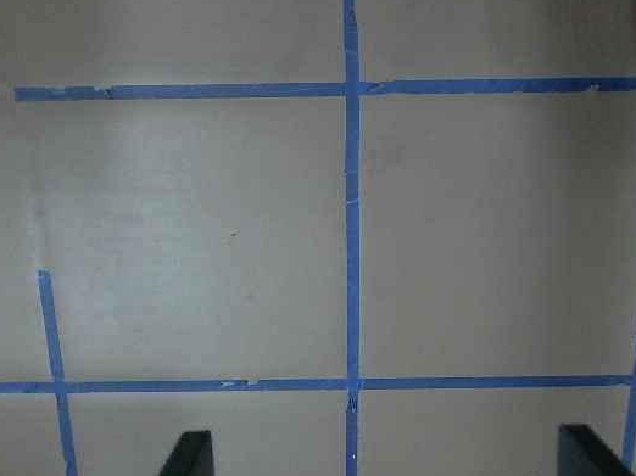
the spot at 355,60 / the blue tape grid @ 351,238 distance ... 0.132 meters
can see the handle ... 0
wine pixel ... not in frame
